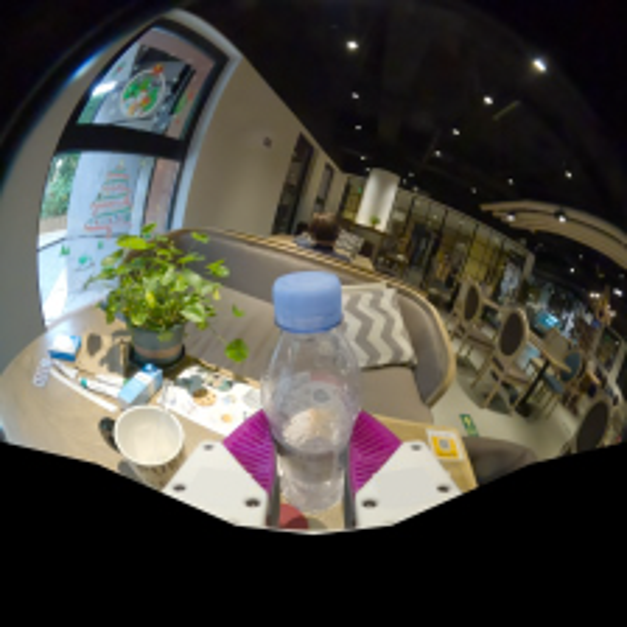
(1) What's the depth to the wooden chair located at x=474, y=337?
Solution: Approximately 2380 mm.
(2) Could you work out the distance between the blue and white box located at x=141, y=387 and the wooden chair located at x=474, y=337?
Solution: About 2969 mm, straight-line.
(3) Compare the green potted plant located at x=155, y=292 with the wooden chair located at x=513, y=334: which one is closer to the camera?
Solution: The green potted plant, it seems.
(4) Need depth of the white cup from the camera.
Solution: It's 235 mm away.
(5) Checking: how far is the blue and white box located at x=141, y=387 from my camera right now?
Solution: Approximately 344 mm.
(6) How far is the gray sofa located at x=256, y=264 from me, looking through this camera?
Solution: Roughly 1422 mm from the viewpoint.
